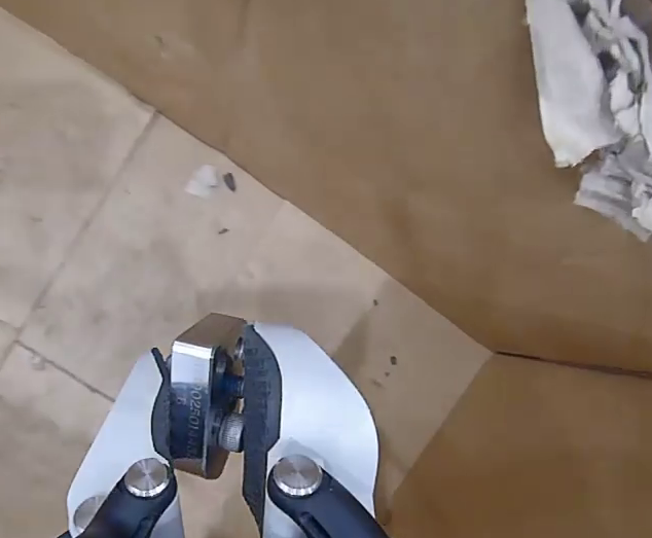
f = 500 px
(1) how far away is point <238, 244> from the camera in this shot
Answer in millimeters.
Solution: About 211mm.
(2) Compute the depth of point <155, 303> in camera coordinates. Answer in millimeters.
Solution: It's roughly 202mm from the lens.
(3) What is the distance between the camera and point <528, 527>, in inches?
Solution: It's 6in away.
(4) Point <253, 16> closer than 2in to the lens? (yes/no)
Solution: No.
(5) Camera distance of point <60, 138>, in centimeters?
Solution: Roughly 20cm from the viewpoint.
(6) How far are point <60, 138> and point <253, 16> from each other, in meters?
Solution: Around 0.13m.
